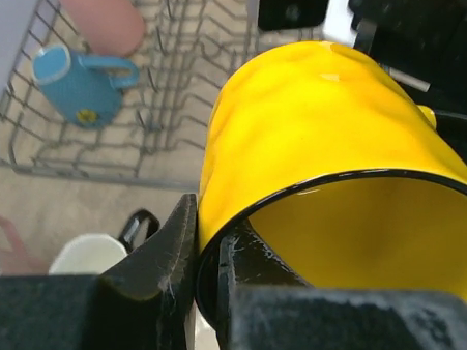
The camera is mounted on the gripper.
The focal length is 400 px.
Query: A curtain drawn sideways across the camera's view hides the yellow mug seen at (342, 174) sooner than the blue mug seen at (70, 77). Was it drawn from the left or right?
Result: right
Query: Mirror the photo across its vertical centre line. From the blue mug seen at (70, 77), which way is the yellow mug seen at (342, 174) now, right or left?
Result: left
Query: Scrolling through this picture from its upper end, which of the blue mug seen at (70, 77) or the yellow mug seen at (342, 174) do you come across first?
Result: the blue mug
Query: Suppose the blue mug seen at (70, 77) were placed in the yellow mug seen at (342, 174)'s spot. Would it appear larger in the camera image than it does now?
Result: yes
